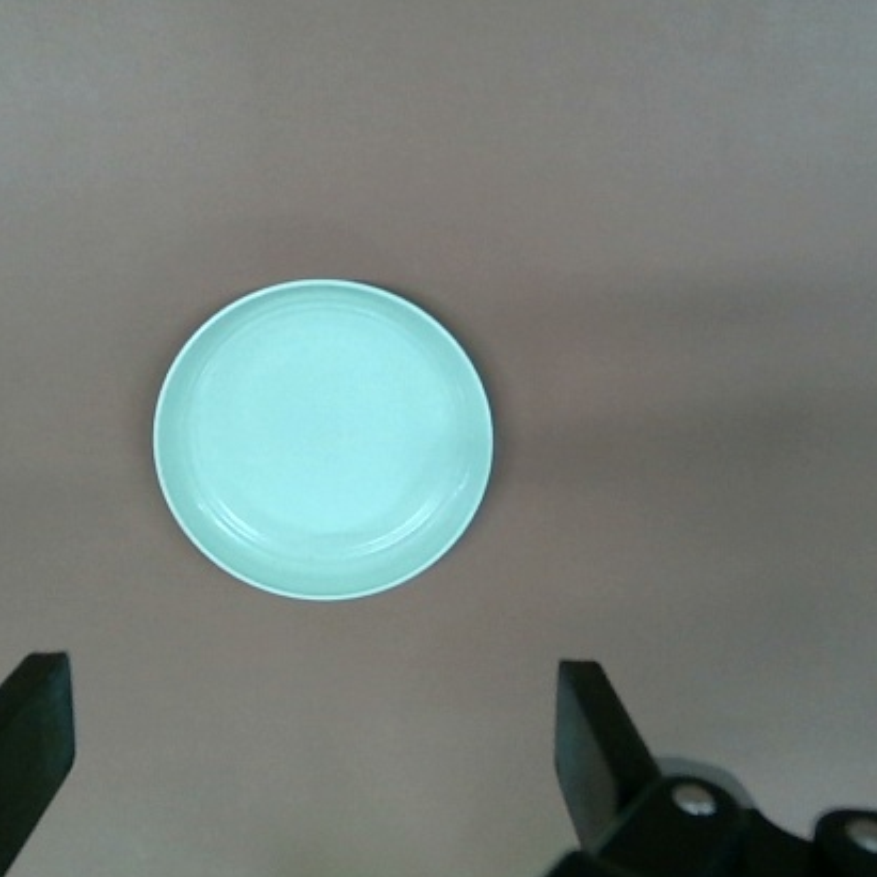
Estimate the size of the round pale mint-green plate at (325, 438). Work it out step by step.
Actual size ≈ 19.8 cm
Opposite edges: (154, 439), (491, 439)
Apparent size = 491 - 154 = 337 px
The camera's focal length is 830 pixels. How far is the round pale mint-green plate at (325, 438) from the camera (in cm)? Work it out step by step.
Distance from the camera = focal length × actual size / apparent size = 830 × 19.8 / 337 = 48.8 cm
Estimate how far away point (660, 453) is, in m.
0.510
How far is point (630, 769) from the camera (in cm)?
11.4
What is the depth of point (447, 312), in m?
0.488
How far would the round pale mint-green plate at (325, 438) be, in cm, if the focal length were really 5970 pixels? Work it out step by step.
Distance from the camera = focal length × actual size / apparent size = 5970 × 19.8 / 337 = 350.8 cm
